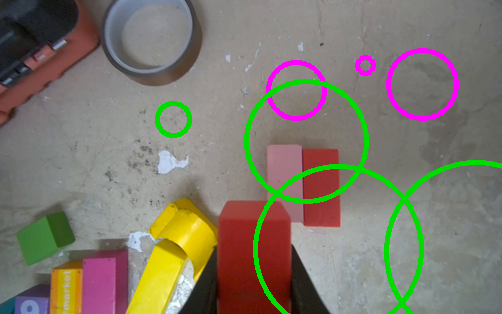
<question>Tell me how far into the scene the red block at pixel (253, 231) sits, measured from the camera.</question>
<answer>about 0.070 m</answer>
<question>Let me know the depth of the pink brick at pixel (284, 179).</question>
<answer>about 0.147 m</answer>
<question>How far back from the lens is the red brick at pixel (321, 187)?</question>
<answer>about 0.145 m</answer>
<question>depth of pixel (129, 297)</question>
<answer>about 0.160 m</answer>
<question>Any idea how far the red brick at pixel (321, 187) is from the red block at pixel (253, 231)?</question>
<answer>about 0.094 m</answer>
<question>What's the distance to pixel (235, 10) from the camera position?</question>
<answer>about 0.178 m</answer>
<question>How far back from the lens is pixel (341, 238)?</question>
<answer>about 0.156 m</answer>
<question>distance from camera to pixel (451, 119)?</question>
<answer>about 0.160 m</answer>
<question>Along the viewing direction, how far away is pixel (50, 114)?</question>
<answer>about 0.178 m</answer>
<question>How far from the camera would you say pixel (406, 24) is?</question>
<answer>about 0.170 m</answer>
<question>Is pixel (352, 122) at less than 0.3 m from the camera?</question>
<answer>yes</answer>
